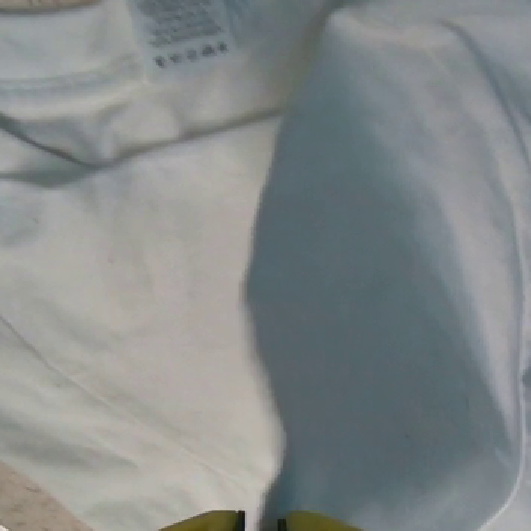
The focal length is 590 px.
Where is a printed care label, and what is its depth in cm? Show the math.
Position in the image: (181, 18)
Edges: (137, 34), (225, 9)
Size in the image = sqrt((225 - 137)**2 + (34 - 9)**2) = 91 px
True size ~ 2.9 cm
Depth = focal length * true size / size in the image = 590 * 2.9 / 91 = 18.8 cm
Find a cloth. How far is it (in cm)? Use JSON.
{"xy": [9, 217], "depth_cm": 19.6}
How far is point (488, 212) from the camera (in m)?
0.227
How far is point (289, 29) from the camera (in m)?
0.192
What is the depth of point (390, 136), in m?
0.202
